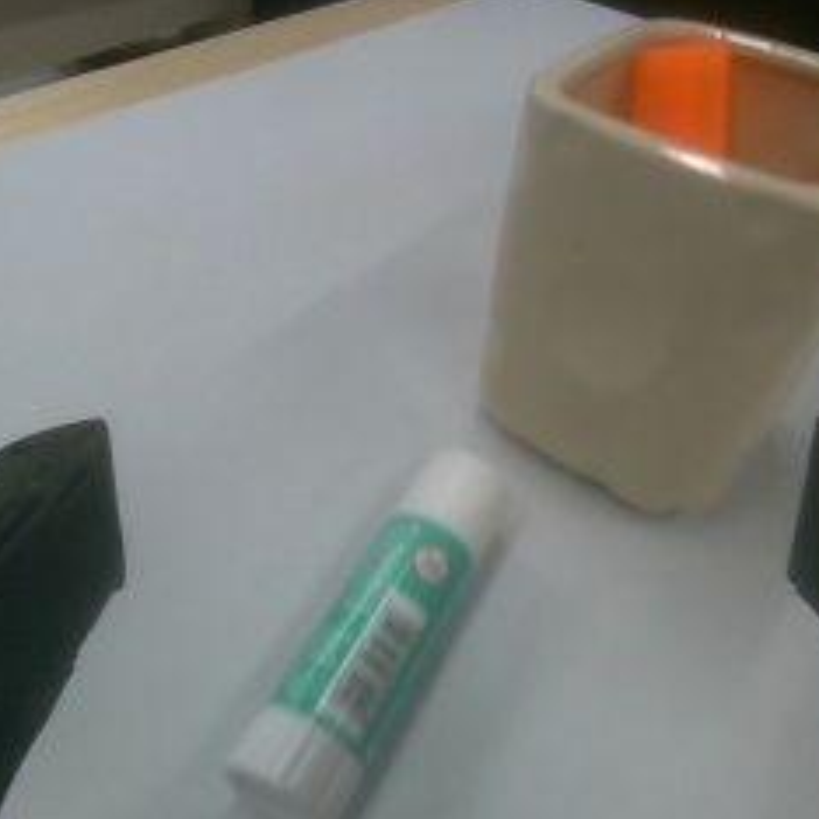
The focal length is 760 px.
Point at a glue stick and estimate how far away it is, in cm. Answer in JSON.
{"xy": [313, 743], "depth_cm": 14.9}
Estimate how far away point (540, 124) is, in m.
0.170
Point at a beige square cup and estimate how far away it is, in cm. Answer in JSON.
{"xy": [631, 292], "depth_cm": 17.4}
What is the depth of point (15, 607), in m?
0.069
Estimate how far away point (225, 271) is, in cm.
30.0
